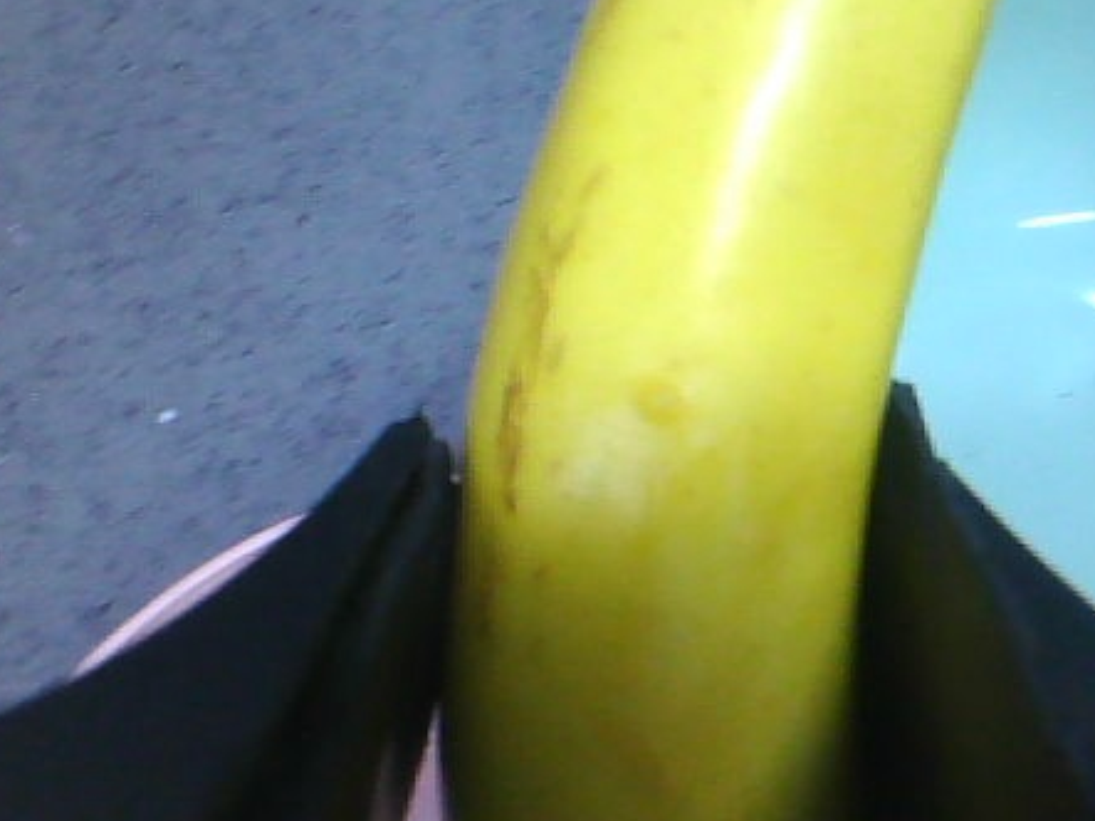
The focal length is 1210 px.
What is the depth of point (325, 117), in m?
0.362
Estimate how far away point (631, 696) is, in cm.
9.6
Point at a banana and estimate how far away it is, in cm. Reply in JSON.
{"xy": [685, 367], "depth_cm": 9.7}
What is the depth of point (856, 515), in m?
0.108
